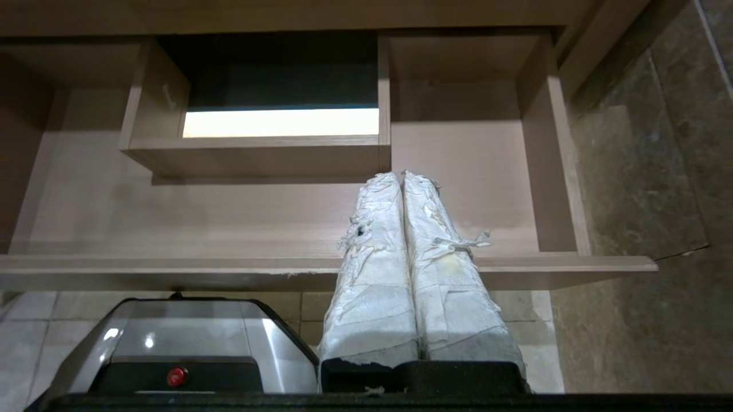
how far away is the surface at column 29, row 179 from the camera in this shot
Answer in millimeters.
668 millimeters.
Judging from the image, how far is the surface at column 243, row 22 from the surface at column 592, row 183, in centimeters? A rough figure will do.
65 centimeters.
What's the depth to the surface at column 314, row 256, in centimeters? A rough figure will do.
61 centimeters.
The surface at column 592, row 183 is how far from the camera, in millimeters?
660 millimeters.
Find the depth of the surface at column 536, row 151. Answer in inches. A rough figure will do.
24 inches.
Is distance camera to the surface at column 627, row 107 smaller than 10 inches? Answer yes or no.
No.
